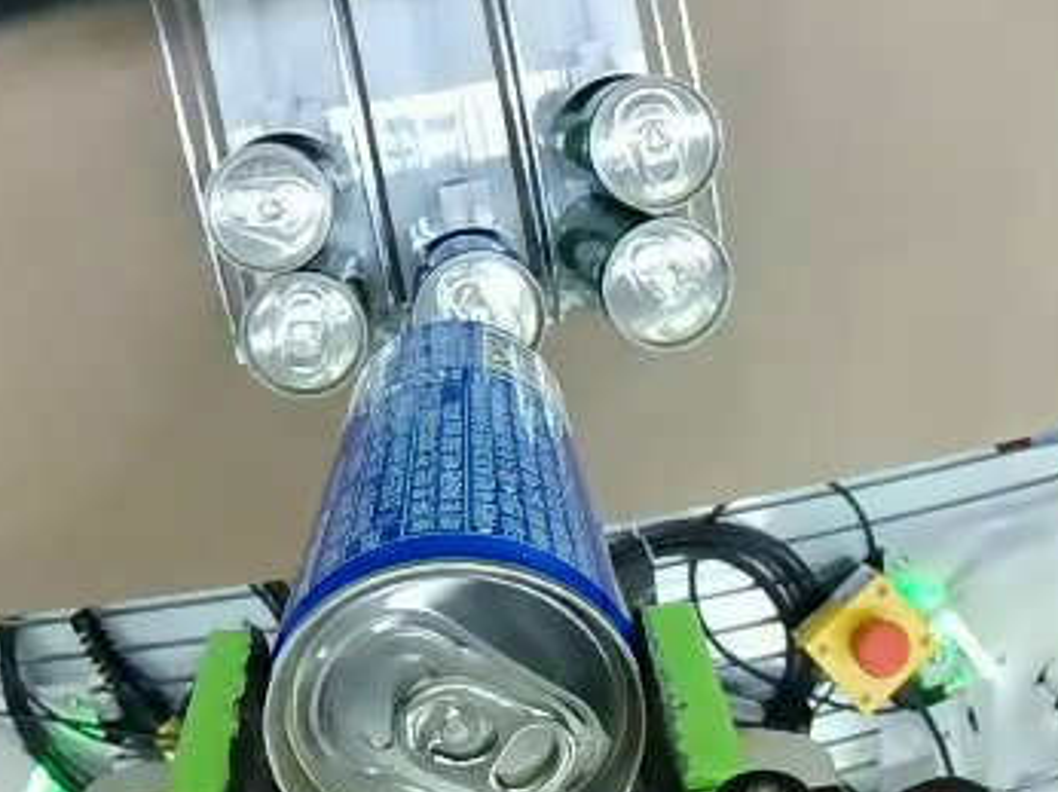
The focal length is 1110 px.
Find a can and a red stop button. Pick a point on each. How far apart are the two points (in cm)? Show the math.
Can: pixel (270, 194), depth ~ 43.1 cm
Red stop button: pixel (882, 646), depth ~ 65.1 cm
Offset across the image ~ 44.7 cm
Depth offset = 65.1 - 43.1 = 22.0 cm
Total distance = sqrt(offset across the image**2 + depth offset**2) = sqrt(44.7**2 + 22.0**2) = 49.8 cm
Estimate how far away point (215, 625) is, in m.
0.768
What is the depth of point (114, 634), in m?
0.778
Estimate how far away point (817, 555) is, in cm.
74.6
